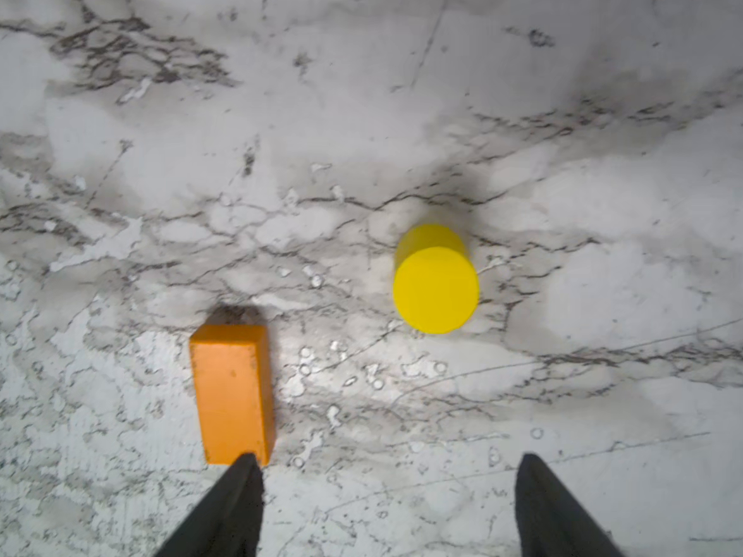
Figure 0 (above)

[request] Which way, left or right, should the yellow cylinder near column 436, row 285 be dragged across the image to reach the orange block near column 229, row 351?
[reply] Left.
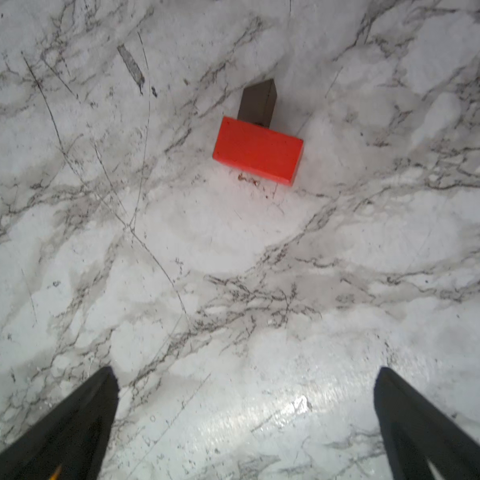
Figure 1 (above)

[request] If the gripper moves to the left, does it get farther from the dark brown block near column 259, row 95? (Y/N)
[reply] Y.
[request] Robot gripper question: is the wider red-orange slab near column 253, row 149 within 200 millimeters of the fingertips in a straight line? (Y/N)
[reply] Y.
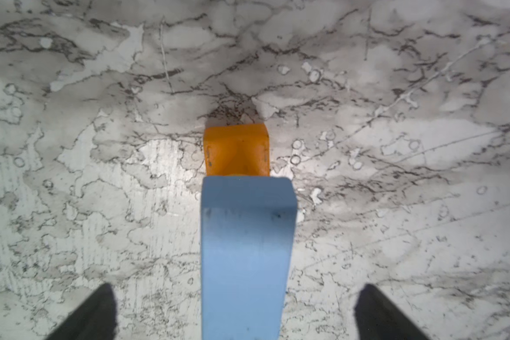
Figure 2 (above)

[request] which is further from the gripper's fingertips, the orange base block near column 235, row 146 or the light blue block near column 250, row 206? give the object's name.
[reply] The orange base block.
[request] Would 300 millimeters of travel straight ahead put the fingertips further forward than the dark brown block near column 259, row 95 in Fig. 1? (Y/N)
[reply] Y.
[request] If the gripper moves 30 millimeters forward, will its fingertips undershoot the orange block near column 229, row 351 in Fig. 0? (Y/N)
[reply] Y.
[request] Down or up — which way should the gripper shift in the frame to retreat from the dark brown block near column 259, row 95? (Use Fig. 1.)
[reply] Down.
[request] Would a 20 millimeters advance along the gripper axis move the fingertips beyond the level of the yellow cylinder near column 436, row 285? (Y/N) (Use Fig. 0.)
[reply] N.
